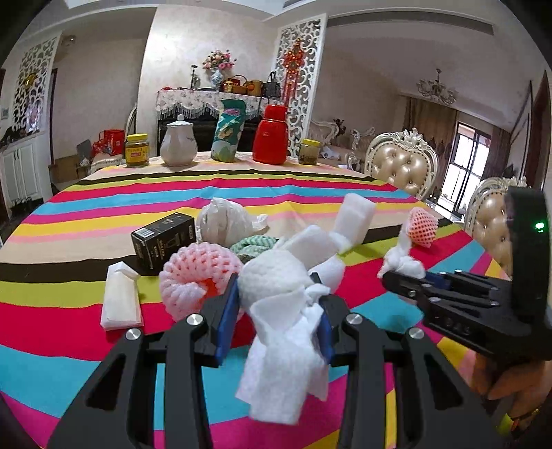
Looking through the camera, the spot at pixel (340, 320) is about 8cm away.
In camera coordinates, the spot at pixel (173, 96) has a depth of 177cm.
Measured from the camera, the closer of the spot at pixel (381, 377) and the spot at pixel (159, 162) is the spot at pixel (381, 377).
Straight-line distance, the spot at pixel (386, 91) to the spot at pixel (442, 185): 266cm.
